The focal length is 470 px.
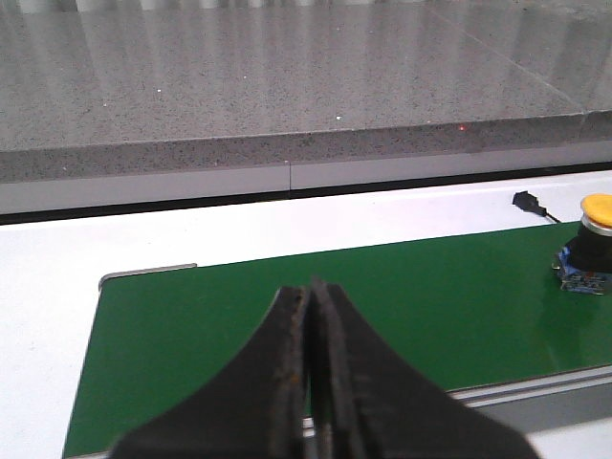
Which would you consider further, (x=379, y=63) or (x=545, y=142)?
(x=379, y=63)

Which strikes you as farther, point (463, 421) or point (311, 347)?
point (311, 347)

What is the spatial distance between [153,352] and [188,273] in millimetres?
80

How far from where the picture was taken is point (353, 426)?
65 millimetres

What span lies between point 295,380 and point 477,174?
618 mm

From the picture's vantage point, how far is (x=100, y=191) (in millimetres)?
568

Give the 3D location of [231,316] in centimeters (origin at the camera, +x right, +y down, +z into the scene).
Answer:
(-5.7, 8.2, 35.4)

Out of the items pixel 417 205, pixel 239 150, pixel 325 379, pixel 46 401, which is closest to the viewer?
pixel 325 379

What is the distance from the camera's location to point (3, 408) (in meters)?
0.37

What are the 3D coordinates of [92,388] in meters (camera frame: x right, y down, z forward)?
(-0.138, 0.116, 0.304)

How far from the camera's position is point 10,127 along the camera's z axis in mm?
556

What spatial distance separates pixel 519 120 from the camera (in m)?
0.58

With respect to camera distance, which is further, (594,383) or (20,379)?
(20,379)

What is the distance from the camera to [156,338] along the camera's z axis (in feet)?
1.11

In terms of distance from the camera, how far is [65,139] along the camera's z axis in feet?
1.75

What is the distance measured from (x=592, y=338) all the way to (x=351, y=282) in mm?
176

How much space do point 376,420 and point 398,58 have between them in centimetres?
76.2

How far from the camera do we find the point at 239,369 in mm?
77

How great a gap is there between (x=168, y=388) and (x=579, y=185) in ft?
1.88

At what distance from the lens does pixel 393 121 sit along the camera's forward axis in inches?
22.51

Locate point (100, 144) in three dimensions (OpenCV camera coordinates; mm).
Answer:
(-229, -71, 525)

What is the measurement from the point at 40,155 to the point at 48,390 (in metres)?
0.26

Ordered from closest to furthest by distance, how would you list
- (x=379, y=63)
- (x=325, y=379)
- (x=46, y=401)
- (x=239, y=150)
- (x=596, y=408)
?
1. (x=325, y=379)
2. (x=596, y=408)
3. (x=46, y=401)
4. (x=239, y=150)
5. (x=379, y=63)
